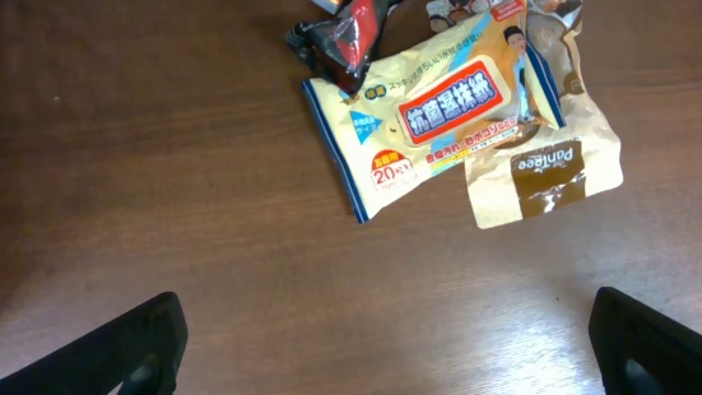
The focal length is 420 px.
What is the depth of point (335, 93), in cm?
36.7
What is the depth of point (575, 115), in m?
0.392
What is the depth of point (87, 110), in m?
0.343
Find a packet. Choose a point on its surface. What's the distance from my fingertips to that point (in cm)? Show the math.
Where the fingertips would meet: at (386, 312), depth ≈ 9.5 cm
Packet: at (438, 107), depth ≈ 35.7 cm
Ahead = object depth - fingertip depth = 35.7 - 9.5 = 26.2 cm
Right of the fingertips ≈ 4.3 cm
Down from the fingertips ≈ -8.4 cm
Total distance = √(ahead² + right² + down²) = √(26.2² + 4.3² + (-8.4)²) = 27.8 cm
